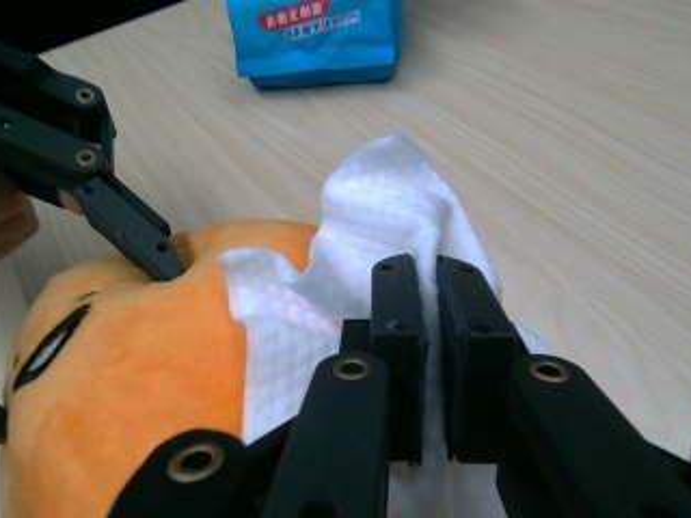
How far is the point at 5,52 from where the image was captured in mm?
145

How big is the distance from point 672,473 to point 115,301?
0.127 meters

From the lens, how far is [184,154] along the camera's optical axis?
12.19 inches

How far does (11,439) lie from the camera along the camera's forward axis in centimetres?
11.3

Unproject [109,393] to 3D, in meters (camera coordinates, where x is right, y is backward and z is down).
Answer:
(-0.055, -0.112, 0.031)

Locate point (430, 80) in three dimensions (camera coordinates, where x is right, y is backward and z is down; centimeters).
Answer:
(6.1, -32.7, -12.6)

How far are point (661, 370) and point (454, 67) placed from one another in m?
0.246

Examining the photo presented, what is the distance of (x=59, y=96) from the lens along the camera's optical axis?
0.146 m

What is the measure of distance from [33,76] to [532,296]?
200 millimetres

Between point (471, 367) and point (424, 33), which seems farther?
point (424, 33)

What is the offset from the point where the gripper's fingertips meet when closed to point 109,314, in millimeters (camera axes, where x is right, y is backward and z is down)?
(-77, -14, 8)

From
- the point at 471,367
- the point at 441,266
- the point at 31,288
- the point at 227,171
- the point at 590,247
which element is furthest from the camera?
the point at 227,171

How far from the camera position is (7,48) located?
0.479 ft

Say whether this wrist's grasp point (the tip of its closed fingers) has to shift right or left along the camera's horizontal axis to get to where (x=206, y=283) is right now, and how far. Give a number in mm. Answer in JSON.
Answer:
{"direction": "left", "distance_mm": 48}

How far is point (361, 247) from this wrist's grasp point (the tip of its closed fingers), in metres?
0.025

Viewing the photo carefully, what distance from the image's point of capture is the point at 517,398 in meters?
0.063

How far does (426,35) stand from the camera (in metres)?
0.370

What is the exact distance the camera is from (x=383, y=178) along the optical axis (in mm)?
142

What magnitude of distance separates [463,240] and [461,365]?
72 millimetres

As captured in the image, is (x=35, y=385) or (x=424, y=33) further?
(x=424, y=33)

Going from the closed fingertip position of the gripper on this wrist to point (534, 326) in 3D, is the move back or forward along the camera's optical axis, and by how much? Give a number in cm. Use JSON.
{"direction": "forward", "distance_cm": 8.4}

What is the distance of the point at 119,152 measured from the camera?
1.055ft

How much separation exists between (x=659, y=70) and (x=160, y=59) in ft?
1.252

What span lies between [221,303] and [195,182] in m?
0.205

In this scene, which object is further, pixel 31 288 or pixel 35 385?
pixel 31 288

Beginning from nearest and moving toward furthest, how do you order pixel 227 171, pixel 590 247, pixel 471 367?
pixel 471 367 < pixel 590 247 < pixel 227 171

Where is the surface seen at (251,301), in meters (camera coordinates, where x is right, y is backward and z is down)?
(-0.021, -0.106, 0.009)
